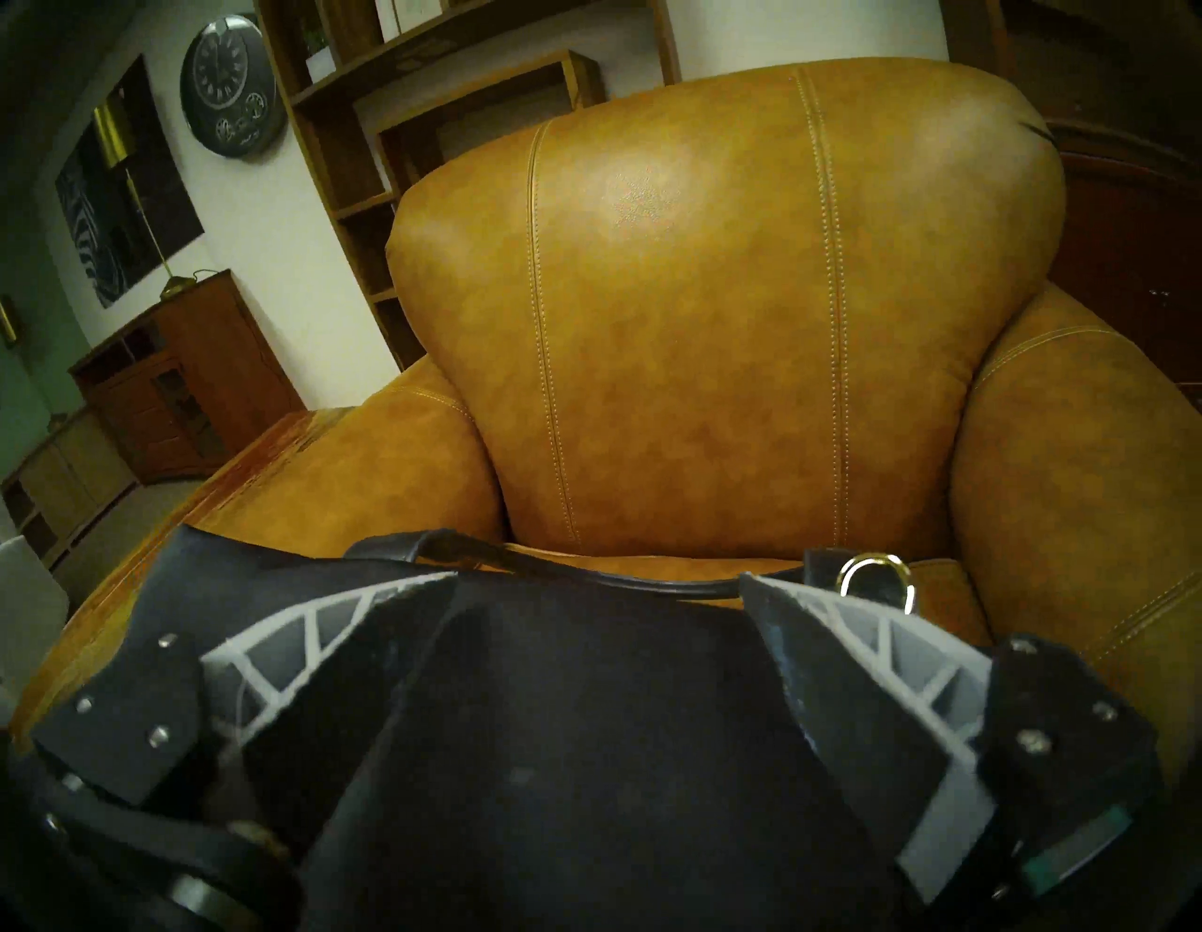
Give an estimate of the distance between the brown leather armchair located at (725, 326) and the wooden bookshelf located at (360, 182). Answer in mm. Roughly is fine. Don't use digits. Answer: one thousand five hundred ninety-three millimetres
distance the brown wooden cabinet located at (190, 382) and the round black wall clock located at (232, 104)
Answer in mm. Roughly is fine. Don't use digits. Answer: one thousand two hundred twenty-three millimetres
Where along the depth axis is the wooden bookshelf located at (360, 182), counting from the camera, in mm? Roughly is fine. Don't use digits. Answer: one thousand four hundred twenty-three millimetres
